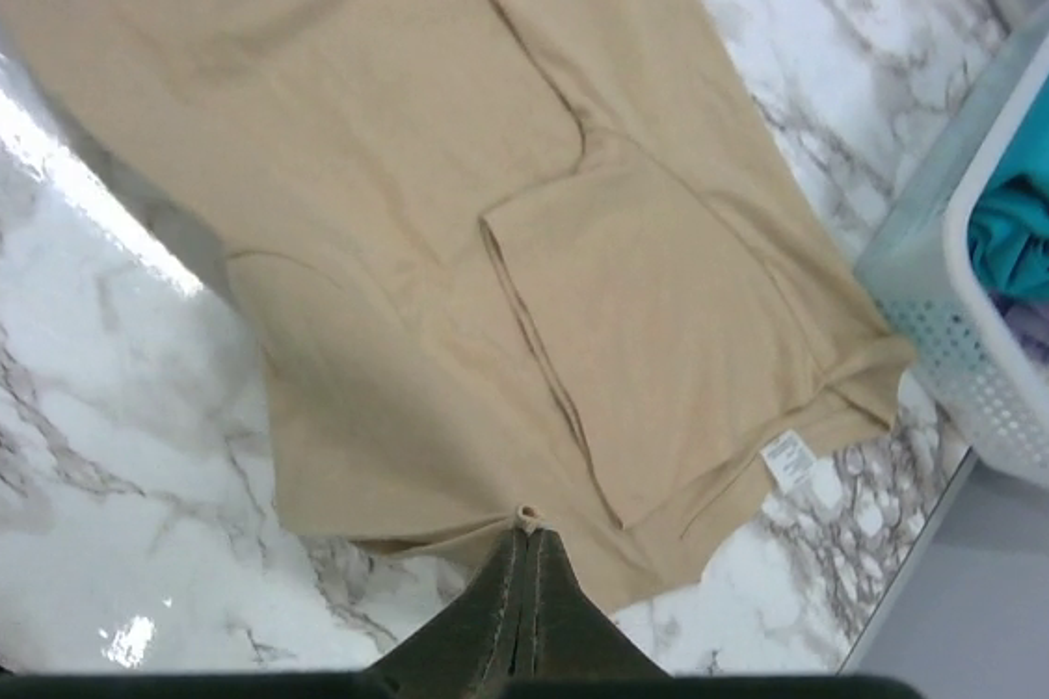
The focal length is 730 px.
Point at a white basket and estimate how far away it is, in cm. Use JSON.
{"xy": [914, 268], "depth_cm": 40.6}
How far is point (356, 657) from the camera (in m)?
0.340
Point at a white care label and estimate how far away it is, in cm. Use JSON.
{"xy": [789, 460], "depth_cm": 43.8}
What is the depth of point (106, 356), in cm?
29.8
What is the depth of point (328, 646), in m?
0.334
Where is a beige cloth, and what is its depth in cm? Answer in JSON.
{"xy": [538, 274], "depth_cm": 37.1}
